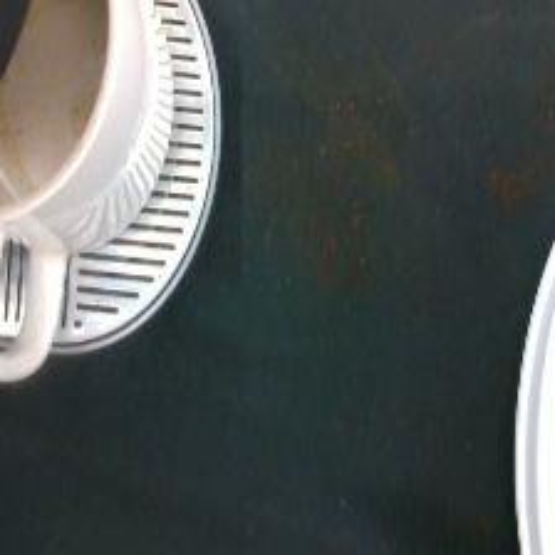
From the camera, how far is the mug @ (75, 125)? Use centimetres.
29.6 cm
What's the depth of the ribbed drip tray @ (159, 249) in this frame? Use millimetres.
302 mm
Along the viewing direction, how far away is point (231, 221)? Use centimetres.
32.6 cm
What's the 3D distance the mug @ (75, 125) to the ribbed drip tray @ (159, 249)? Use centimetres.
5.6 cm
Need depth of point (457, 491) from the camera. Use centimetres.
32.2 cm
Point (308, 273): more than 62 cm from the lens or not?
no
